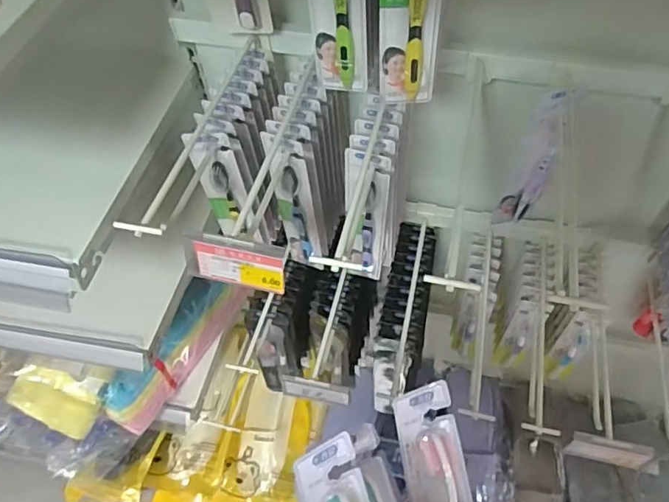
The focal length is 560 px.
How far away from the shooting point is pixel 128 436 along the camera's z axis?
0.845m

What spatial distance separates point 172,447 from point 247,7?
0.966m

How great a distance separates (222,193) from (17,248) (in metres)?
0.355

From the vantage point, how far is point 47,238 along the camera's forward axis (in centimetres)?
75.3

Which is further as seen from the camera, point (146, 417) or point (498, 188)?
point (146, 417)

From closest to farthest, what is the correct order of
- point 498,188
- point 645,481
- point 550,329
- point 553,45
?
1. point 553,45
2. point 498,188
3. point 550,329
4. point 645,481

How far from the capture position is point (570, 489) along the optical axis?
118.6 centimetres

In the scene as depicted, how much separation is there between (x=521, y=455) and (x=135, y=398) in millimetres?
789

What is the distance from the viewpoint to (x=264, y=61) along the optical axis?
59.7 cm

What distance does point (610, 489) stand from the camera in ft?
3.811

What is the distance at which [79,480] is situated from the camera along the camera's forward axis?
1188 mm

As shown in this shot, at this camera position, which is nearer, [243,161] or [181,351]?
[243,161]

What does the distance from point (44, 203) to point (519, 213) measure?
607 millimetres

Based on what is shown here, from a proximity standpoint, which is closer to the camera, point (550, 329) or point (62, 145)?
point (62, 145)

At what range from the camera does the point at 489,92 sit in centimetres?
61.7

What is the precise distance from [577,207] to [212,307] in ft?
1.875

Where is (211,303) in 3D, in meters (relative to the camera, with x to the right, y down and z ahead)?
(-0.196, 0.083, 0.908)

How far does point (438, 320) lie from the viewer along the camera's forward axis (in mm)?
1282

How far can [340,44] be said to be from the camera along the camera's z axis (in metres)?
0.435

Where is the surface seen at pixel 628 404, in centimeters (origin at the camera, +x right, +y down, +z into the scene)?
(62.9, 32.7, 117.8)

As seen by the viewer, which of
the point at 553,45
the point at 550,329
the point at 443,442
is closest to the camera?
the point at 443,442

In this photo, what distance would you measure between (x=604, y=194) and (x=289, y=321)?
449 mm

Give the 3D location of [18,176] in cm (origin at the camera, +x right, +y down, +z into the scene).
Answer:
(-38.4, -9.1, 69.7)
